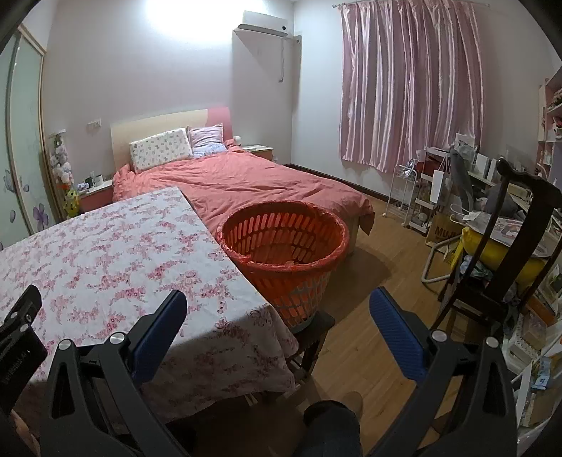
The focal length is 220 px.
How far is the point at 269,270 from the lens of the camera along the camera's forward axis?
343mm

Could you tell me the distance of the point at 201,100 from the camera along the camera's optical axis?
7.314 feet

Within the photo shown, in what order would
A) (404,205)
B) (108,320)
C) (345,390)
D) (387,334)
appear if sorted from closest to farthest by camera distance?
(387,334) → (108,320) → (345,390) → (404,205)

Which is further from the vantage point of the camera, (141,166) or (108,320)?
(141,166)

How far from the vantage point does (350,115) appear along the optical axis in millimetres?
2382

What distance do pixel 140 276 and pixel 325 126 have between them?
9.969 feet

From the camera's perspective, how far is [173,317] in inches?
3.54

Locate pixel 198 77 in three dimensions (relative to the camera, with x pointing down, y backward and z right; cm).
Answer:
(-182.3, -206.9, -98.6)

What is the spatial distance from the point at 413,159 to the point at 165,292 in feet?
7.13

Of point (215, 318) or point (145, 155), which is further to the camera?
point (145, 155)

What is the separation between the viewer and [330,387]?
73.5cm

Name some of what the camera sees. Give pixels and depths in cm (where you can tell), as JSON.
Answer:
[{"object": "salmon cover", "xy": [244, 181], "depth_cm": 151.8}, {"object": "dark wooden chair", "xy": [512, 245]}, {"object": "orange slatted basket", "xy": [285, 242], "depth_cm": 60.9}, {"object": "pink floral cloth", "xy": [108, 259], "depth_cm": 32.3}]

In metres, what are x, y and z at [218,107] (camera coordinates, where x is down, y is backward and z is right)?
(-1.514, -2.402, -0.787)

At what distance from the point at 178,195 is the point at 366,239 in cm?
152.9

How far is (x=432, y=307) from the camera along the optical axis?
1060 millimetres

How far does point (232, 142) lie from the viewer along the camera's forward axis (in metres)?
2.51

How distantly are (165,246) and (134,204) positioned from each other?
28.9 cm

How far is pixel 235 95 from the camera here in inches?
97.48
